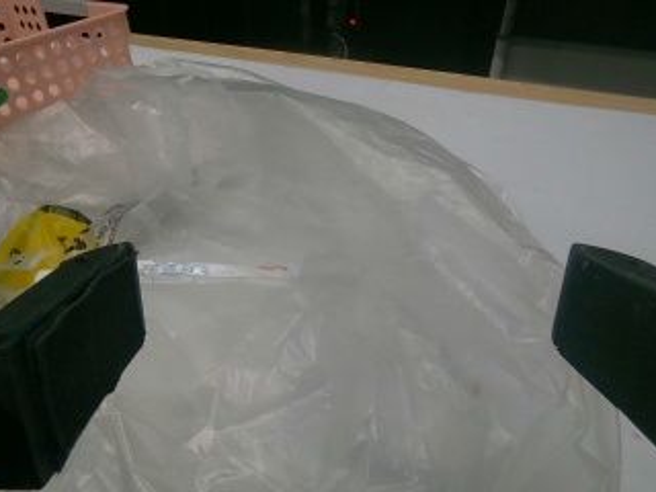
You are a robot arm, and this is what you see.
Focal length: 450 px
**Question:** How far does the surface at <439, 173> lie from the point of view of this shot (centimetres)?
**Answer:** 29.0 centimetres

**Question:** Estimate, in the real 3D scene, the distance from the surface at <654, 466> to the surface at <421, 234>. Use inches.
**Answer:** 5.6 inches

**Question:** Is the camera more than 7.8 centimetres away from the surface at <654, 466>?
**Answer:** yes

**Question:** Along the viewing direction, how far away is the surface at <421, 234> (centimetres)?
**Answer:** 25.5 centimetres

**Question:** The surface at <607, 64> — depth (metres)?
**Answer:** 1.419 metres

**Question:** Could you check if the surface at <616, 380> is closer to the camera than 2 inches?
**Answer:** no

